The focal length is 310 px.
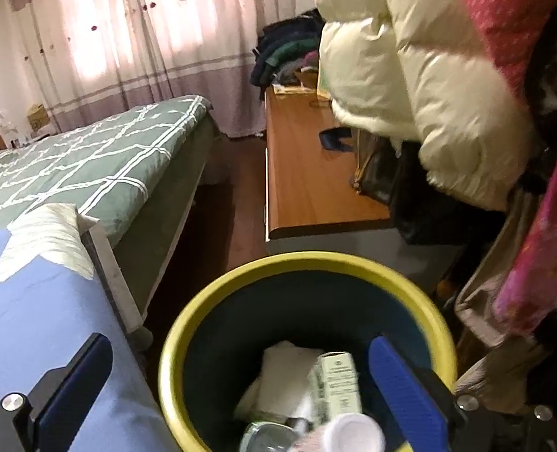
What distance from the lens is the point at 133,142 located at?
1229 mm

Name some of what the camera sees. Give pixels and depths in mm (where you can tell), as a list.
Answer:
- wooden desk [310,171]: 773 mm
- white-capped bottle [338,446]: 163 mm
- clear glass jar [269,449]
- green checked cover [65,171]: 1117 mm
- bin [192,324]: 259 mm
- small carton [338,385]: 261 mm

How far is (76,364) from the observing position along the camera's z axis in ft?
0.247

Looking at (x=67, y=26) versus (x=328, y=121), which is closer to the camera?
(x=328, y=121)

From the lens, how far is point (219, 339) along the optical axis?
293mm

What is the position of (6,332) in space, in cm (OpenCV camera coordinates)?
(-23.5, 9.0, 18.5)

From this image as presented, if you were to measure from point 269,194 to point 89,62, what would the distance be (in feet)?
9.467

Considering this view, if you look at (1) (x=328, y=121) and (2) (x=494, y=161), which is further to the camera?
(1) (x=328, y=121)

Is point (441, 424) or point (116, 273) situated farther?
point (116, 273)

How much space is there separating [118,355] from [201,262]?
141.6cm

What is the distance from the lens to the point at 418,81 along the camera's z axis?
8.41 inches

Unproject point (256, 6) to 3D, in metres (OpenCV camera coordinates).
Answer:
(-0.125, -1.945, 2.273)

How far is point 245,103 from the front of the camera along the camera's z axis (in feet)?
8.726

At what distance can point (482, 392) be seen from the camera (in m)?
0.291

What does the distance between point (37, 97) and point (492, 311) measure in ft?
12.601

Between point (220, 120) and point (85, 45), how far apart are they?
1621 mm

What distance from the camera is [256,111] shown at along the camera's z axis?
270.5cm

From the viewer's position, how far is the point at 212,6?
87.67 inches
